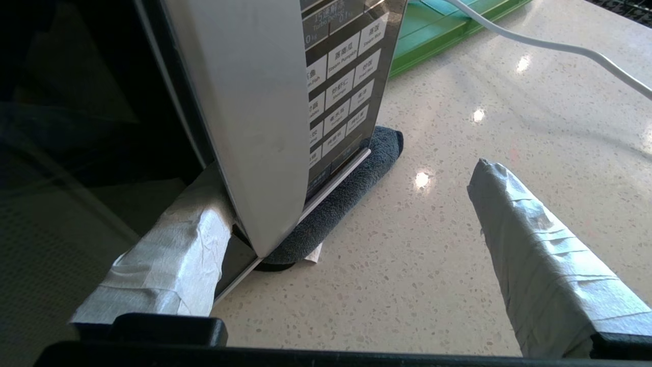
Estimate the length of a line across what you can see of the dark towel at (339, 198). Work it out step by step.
Physical size ≈ 16.1 cm
Opposite edges: (278, 271), (397, 130)
Size in the image = √((397 - 278)² + (271 - 130)²) = 185 px
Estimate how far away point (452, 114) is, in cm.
34.1
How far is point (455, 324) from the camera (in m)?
0.229
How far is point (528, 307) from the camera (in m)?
0.086
